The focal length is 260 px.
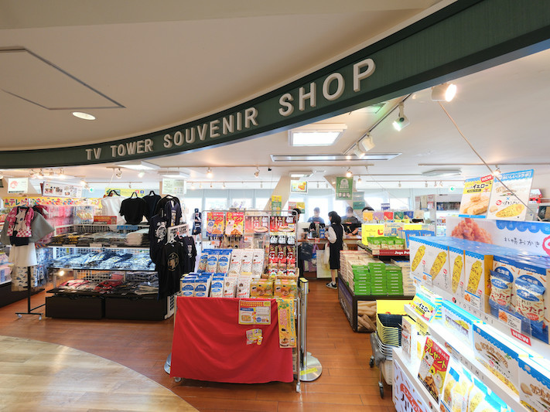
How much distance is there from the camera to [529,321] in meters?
1.10

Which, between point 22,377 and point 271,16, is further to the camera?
point 22,377

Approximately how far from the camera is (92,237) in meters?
4.99

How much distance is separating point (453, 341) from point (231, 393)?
2.32 meters

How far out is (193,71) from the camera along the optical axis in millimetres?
1501

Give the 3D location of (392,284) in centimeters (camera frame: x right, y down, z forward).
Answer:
(183, 121, 403)

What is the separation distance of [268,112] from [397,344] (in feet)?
8.90

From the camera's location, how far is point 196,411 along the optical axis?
2579mm

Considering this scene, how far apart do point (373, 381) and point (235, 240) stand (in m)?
3.03

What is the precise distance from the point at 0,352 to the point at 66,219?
295 centimetres

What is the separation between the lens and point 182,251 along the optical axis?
13.8 feet

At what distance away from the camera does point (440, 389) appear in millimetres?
1685

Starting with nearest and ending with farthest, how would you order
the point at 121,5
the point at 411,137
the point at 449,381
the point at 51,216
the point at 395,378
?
the point at 121,5
the point at 449,381
the point at 395,378
the point at 411,137
the point at 51,216

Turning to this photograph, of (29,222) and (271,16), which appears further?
(29,222)

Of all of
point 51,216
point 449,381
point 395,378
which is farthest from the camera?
point 51,216

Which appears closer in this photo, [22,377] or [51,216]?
[22,377]

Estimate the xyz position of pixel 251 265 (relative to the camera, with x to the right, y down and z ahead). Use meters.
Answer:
(-0.37, 0.91, 4.00)

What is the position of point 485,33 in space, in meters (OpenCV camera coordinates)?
(0.66, -0.54, 0.81)

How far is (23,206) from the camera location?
4674 mm

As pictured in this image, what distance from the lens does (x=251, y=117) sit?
1653 mm

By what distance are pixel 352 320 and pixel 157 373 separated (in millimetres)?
2861

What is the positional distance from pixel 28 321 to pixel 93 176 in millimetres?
6954

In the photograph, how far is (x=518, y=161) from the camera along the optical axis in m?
6.51
